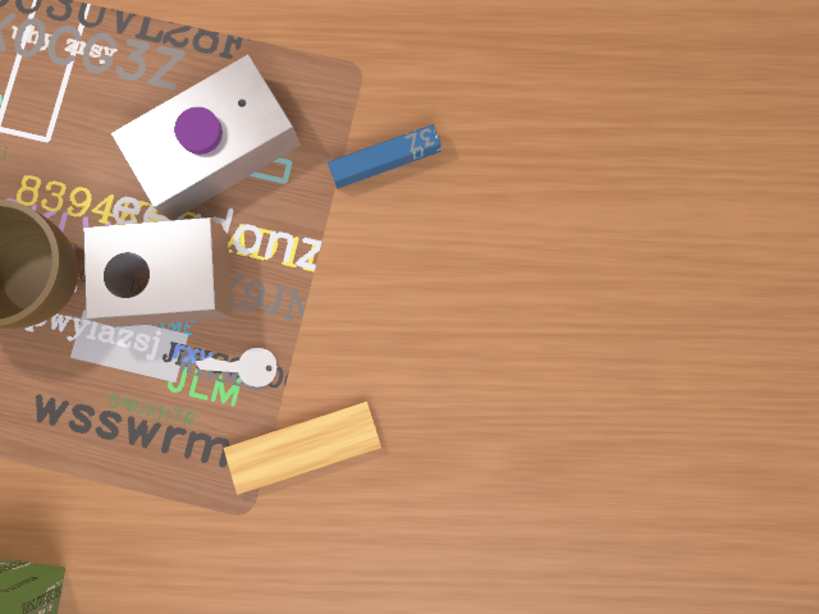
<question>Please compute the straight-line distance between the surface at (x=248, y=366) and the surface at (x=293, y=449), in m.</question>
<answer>0.057 meters</answer>
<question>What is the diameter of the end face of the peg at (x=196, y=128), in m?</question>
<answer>0.026 meters</answer>
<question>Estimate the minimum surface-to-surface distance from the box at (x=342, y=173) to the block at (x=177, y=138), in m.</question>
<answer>0.025 meters</answer>
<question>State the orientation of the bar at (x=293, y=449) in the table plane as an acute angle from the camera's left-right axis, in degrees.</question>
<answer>18 deg</answer>
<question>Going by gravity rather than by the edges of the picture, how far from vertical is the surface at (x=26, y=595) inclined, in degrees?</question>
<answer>0 deg</answer>
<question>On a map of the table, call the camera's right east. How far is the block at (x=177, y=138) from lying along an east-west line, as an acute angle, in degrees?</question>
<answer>31 deg</answer>
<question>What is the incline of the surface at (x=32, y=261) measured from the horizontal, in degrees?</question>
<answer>0 deg</answer>
